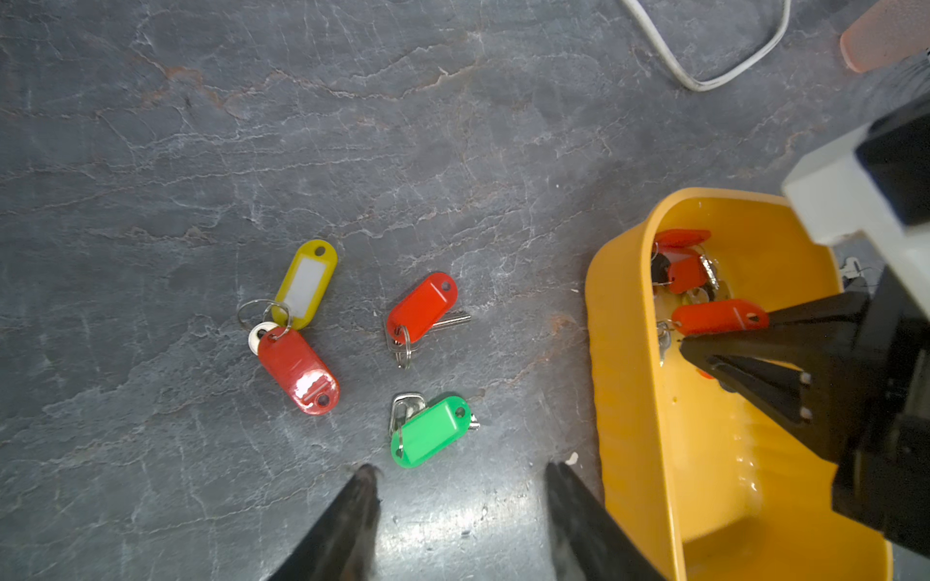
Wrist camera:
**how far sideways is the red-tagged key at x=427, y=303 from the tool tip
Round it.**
About 0.02 m to the left.

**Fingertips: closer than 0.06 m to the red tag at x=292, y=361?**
Nope

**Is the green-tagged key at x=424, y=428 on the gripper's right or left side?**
Left, that's it.

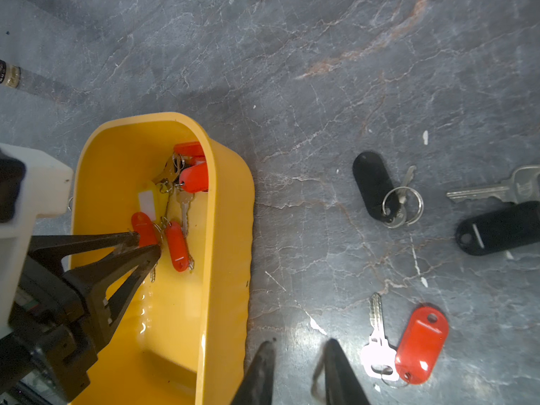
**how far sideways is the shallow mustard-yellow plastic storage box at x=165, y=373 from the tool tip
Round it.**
About 0.14 m to the left.

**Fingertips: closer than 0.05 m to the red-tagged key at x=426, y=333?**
Nope

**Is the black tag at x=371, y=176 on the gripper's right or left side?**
Right, that's it.

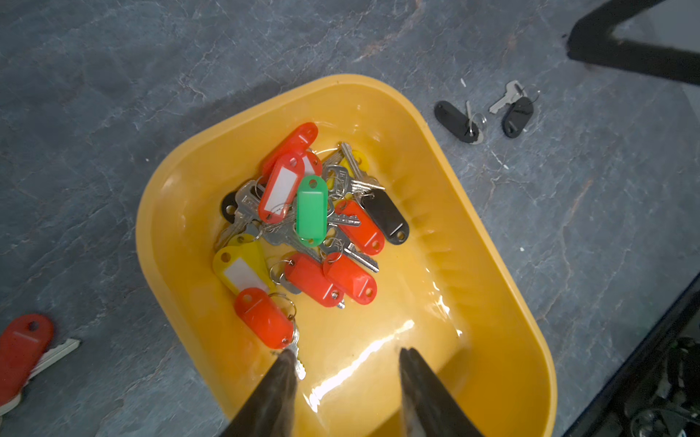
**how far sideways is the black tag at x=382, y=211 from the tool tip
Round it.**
About 0.03 m to the right.

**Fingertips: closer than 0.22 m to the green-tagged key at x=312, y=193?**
Yep

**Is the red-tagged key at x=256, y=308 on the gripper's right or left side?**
Left, that's it.

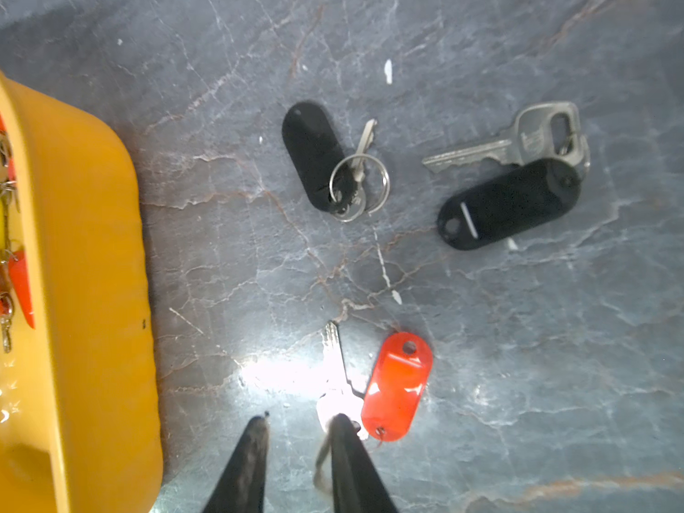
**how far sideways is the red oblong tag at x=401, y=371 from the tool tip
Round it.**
About 0.04 m to the right.

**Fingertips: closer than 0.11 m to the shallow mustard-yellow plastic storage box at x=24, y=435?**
Nope

